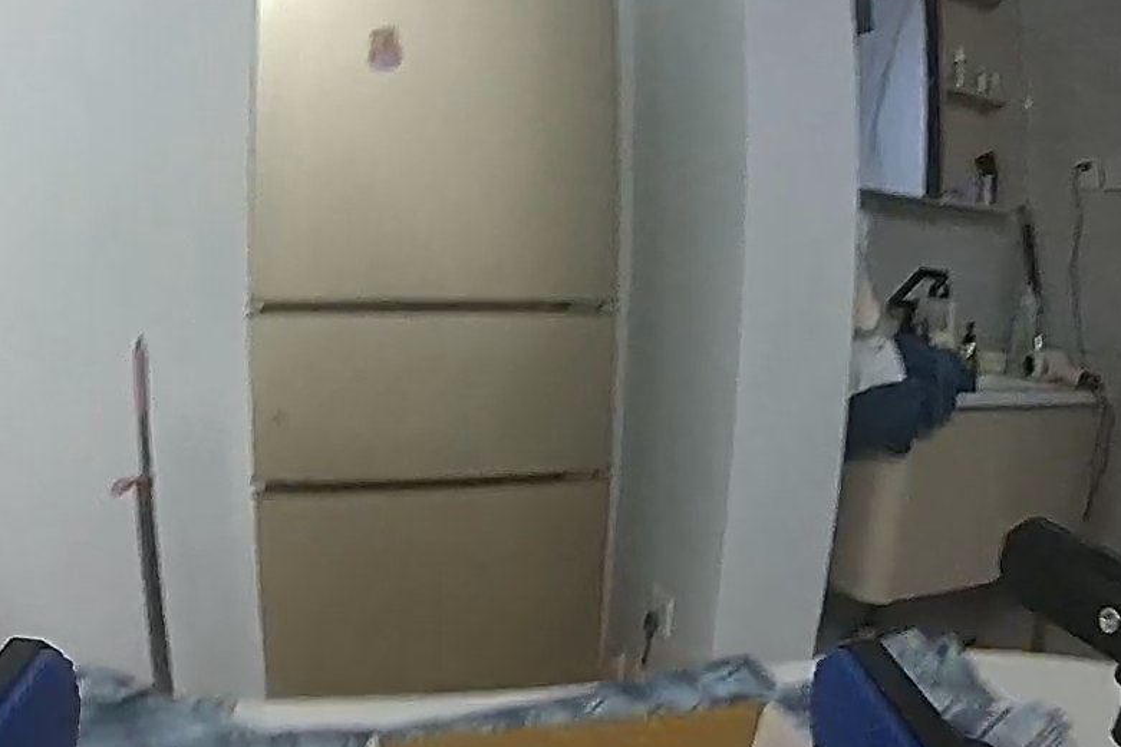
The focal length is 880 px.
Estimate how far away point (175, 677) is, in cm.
170.8
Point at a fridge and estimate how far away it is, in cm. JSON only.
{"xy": [435, 187], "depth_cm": 117.9}
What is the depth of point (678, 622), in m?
1.607
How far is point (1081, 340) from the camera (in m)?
1.836
